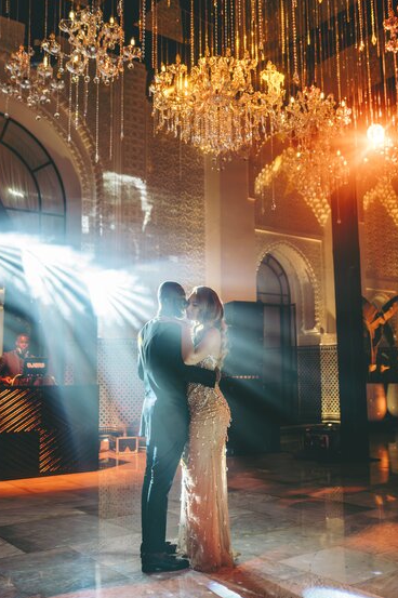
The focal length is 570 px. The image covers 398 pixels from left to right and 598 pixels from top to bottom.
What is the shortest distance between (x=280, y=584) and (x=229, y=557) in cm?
37

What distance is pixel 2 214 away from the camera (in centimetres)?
843

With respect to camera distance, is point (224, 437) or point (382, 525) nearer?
point (224, 437)

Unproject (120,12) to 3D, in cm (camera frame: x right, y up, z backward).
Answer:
(-101, 370, -739)

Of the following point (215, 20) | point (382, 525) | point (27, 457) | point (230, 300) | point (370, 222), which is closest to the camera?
point (382, 525)

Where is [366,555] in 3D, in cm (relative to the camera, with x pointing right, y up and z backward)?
(97, -149, -333)

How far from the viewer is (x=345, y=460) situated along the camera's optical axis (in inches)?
286

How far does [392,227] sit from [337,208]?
6.68 metres

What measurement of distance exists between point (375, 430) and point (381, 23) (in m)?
7.22

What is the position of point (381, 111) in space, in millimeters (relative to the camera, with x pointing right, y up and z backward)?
(2934, 3013, -9207)

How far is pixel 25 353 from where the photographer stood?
7341 millimetres

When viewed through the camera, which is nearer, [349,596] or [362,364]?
[349,596]

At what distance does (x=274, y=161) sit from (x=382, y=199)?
342 cm

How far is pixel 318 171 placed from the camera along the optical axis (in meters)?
9.39

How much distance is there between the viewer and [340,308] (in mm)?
7521

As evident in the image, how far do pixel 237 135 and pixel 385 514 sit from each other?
536cm

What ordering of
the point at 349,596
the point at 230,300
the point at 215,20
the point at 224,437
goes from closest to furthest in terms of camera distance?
the point at 349,596, the point at 224,437, the point at 215,20, the point at 230,300

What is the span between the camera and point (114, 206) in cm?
915

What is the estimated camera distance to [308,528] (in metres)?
4.00

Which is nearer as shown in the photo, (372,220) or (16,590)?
(16,590)

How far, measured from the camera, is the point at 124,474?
6.60 metres

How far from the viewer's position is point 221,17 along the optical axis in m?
9.24

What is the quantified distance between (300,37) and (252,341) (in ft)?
16.1
